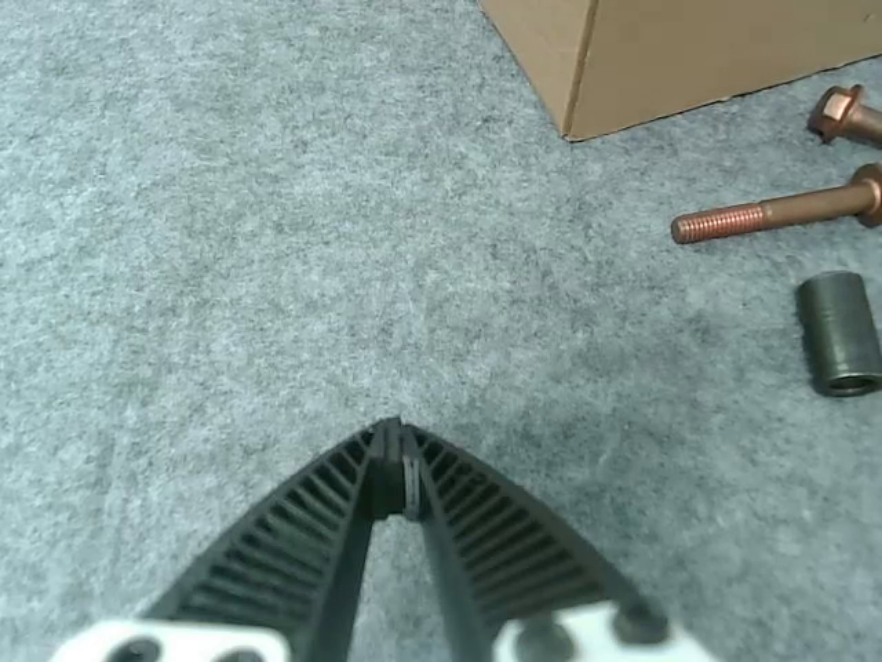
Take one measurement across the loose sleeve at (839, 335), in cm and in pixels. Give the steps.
Real size ~ 3.7 cm
Opposite edges: (824, 274), (854, 395)
Size in pixels = sqrt((854 - 824)**2 + (395 - 274)**2) = 125 px
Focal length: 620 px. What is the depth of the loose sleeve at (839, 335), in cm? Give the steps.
Distance = focal length * real size / size in pixels = 620 * 3.7 / 125 = 18.4 cm
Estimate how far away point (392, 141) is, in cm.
23.5
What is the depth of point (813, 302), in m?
0.188
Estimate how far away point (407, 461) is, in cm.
11.9
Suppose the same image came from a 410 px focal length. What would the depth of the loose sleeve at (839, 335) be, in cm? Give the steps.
Distance = focal length * real size / size in pixels = 410 * 3.7 / 125 = 12.1 cm
